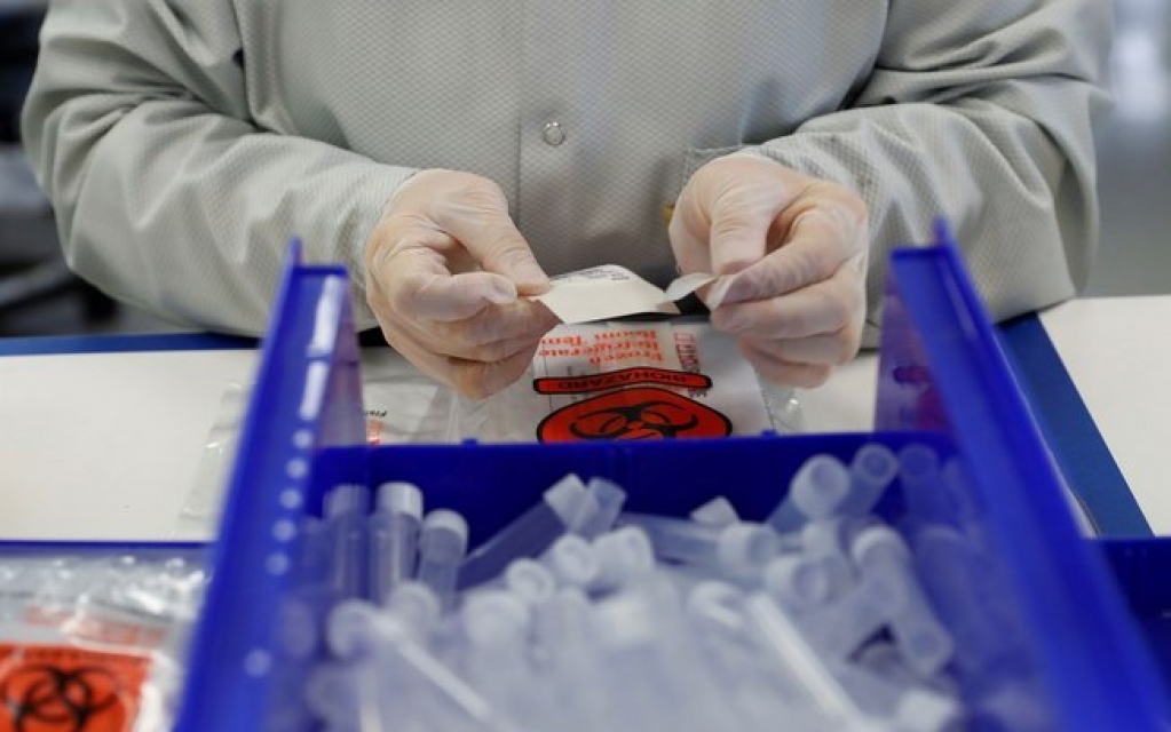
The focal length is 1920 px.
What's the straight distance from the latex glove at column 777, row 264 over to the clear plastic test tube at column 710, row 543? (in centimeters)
21.2
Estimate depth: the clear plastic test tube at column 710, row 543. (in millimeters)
798
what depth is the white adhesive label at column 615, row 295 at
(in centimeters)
98.4
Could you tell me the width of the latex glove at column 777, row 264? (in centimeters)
9.4
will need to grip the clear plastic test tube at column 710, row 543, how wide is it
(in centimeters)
1.8
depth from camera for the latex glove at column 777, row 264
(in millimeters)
964
